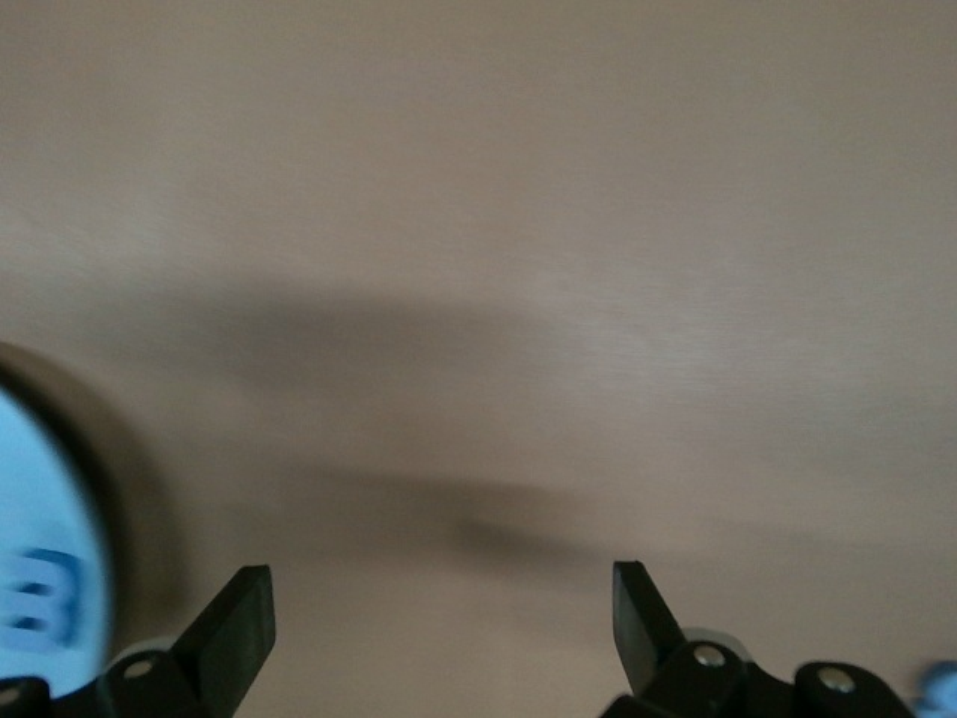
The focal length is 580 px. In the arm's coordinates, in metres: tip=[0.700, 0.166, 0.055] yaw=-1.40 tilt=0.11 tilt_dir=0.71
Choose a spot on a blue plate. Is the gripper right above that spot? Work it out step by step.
Blue plate: pixel (39, 494)
Spot straight below the gripper: (460, 514)
Error right in the image ≈ -0.164 m
Error up in the image ≈ 0.008 m
Image right, in the arm's axes = (cos(yaw), sin(yaw)) = (cos(-1.40), sin(-1.40)) = (0.170, -0.985)
Image up, in the arm's axes = (-sin(yaw), cos(yaw)) = (0.985, 0.170)
Move = error right × image right + error up × image up = -0.164 × (0.170, -0.985) + 0.008 × (0.985, 0.170) = (-0.020, 0.163) m
Goal = tip + move = (0.700, 0.166) + (-0.020, 0.163) = (0.680, 0.329) m
Distance to move = √((-0.020)² + 0.163²) = 0.164 m
Lined up (within 0.02 m)? 0.164 ≥ 0.02, so no
